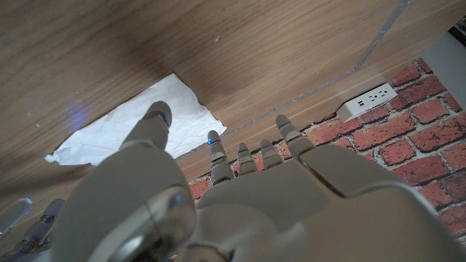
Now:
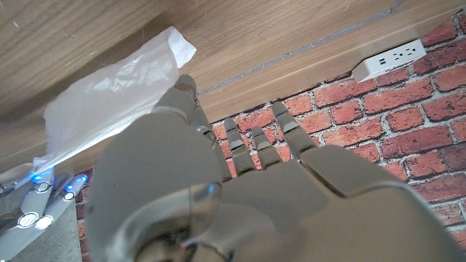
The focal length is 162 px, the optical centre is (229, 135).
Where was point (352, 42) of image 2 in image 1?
[330, 93]
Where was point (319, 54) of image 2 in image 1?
[303, 105]
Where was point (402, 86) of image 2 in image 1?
[385, 122]
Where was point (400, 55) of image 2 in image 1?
[375, 97]
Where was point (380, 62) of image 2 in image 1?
[359, 104]
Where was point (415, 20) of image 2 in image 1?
[379, 71]
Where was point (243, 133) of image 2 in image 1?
hidden
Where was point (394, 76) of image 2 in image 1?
[375, 113]
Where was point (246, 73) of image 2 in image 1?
[239, 128]
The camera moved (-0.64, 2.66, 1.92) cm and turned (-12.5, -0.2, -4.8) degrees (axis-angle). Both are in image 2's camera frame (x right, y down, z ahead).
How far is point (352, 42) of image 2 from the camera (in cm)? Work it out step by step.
In image 1: (330, 93)
Lens distortion: small, but non-square pixels can throw off triangulation
Depth by eye ≈ 35.0 cm
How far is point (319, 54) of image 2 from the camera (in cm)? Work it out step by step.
In image 1: (303, 105)
Lens distortion: small, but non-square pixels can throw off triangulation
Depth by eye ≈ 35.7 cm
